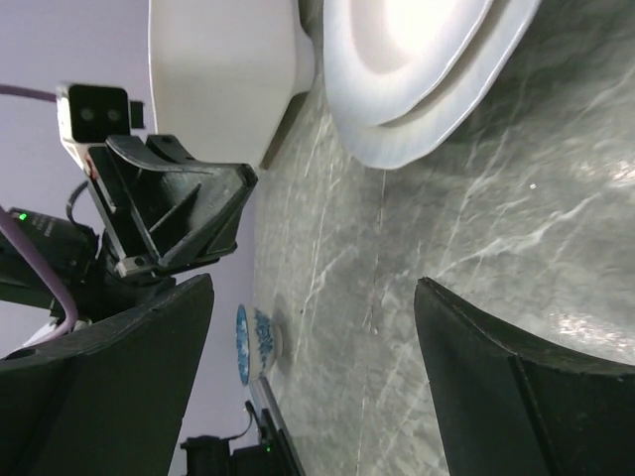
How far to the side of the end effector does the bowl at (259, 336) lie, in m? 0.087 m to the left
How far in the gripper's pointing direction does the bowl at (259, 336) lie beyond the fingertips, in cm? 15.7 cm
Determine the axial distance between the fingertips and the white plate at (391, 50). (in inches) 5.9 in
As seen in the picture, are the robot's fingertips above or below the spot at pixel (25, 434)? above
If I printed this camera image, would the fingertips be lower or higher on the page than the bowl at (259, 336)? higher
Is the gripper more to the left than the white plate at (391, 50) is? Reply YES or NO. YES
